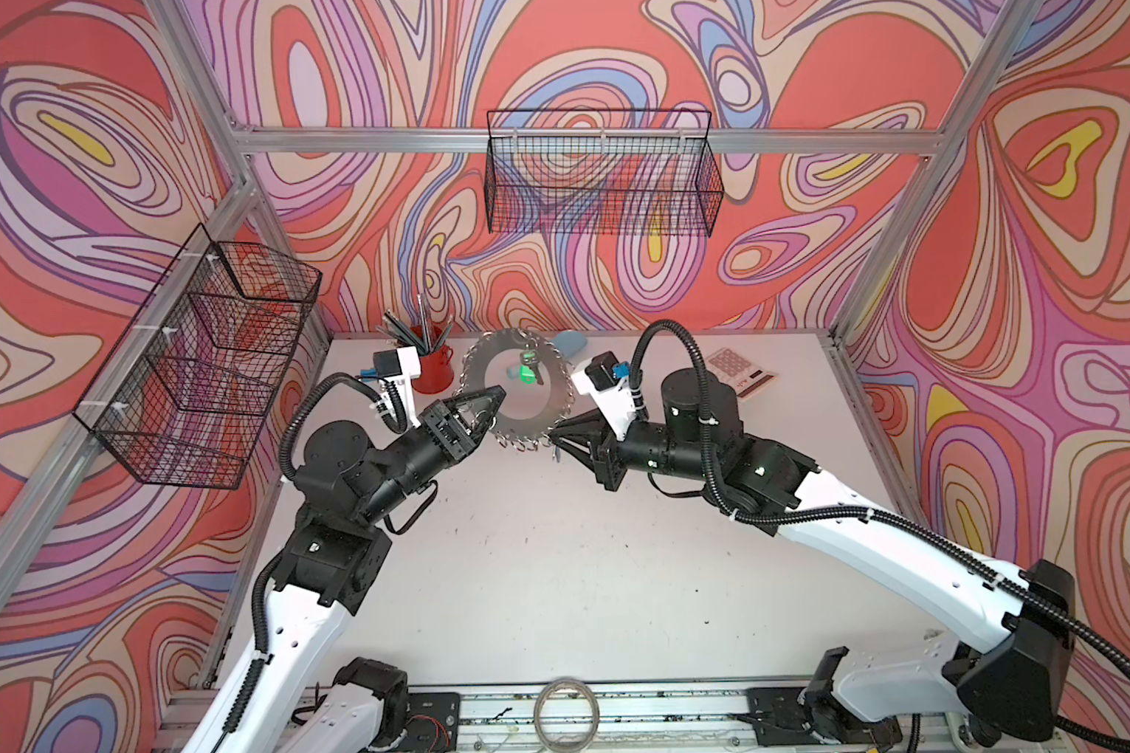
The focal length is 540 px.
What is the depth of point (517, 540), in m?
0.922
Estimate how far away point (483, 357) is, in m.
0.645
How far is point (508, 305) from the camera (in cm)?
122.0
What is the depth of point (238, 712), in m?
0.415
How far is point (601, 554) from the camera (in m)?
0.918
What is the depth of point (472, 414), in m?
0.616
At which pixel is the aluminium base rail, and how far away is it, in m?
(438, 746), 0.719 m
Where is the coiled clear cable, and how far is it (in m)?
(556, 682), 0.761 m
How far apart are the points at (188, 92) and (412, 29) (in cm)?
36.1
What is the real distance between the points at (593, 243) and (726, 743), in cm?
88.9
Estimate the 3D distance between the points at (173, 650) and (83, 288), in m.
0.513
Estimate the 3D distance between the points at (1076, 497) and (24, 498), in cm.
122.7
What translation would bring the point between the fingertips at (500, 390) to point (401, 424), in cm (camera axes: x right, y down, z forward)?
-9.2, 3.4, -8.2
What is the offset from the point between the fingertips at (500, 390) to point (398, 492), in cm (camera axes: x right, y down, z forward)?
-9.6, 10.4, -8.1
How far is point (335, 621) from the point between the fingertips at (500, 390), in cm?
28.6
